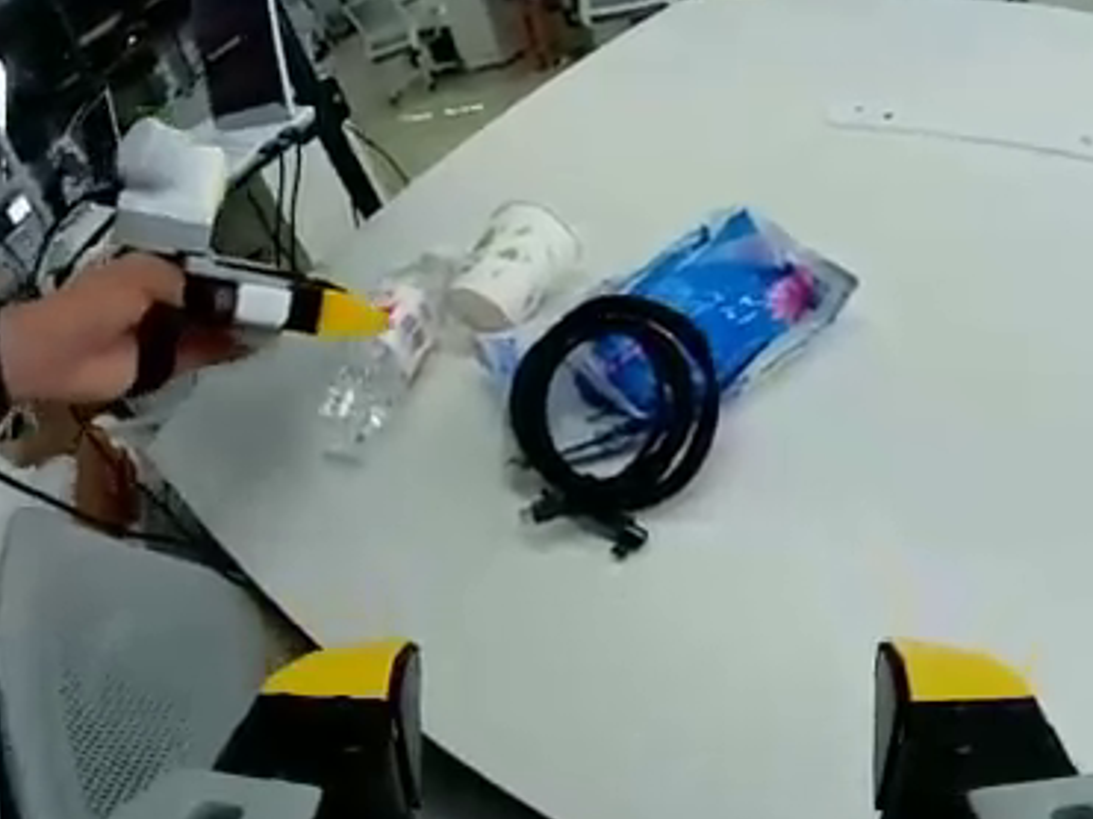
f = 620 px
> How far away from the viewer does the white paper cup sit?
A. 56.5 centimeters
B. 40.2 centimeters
B
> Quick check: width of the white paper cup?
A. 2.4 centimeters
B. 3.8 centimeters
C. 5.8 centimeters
C
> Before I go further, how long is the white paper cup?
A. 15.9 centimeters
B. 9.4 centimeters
B
